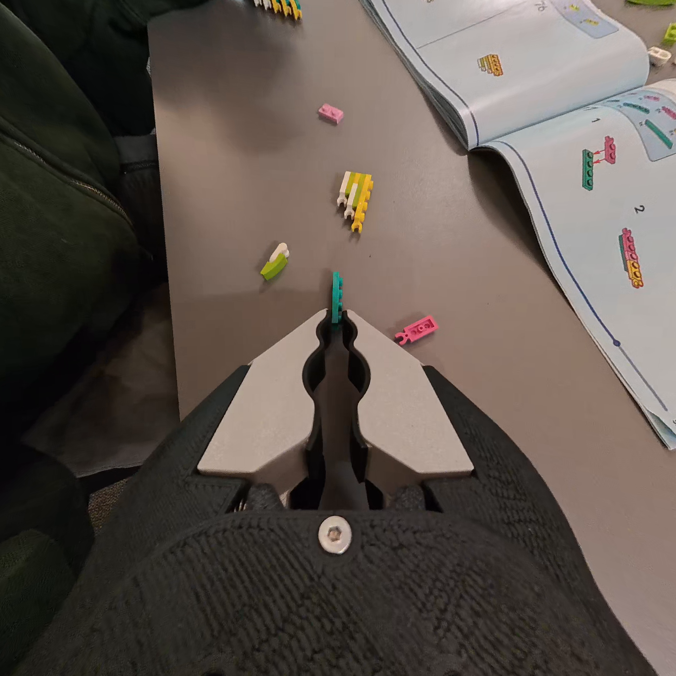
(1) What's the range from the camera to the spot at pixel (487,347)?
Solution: Depth: 14.6 cm.
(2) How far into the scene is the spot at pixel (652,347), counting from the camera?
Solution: That's 14.0 cm.
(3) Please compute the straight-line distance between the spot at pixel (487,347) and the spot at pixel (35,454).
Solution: About 30.6 cm apart.
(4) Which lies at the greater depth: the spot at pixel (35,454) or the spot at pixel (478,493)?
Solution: The spot at pixel (35,454).
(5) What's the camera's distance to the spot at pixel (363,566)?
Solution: Close to 4.6 cm.
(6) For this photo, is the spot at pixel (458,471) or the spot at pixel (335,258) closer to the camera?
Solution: That's the spot at pixel (458,471).
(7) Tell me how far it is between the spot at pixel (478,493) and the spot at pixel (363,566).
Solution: 2.9 cm
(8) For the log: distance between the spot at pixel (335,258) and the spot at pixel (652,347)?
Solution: Roughly 16.7 cm.
